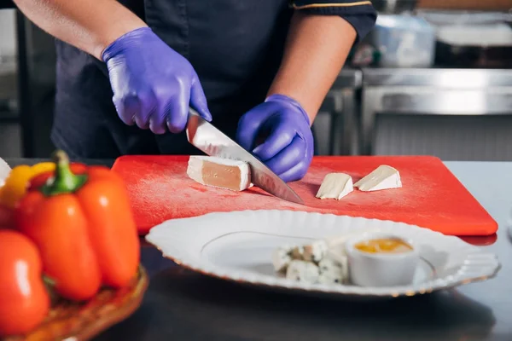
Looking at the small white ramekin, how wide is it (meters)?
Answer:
0.06 m
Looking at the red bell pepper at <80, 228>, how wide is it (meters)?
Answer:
0.08 m
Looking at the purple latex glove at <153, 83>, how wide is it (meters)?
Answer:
0.11 m
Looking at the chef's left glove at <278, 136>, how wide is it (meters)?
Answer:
0.11 m
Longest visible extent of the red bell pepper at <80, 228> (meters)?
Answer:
0.12 m
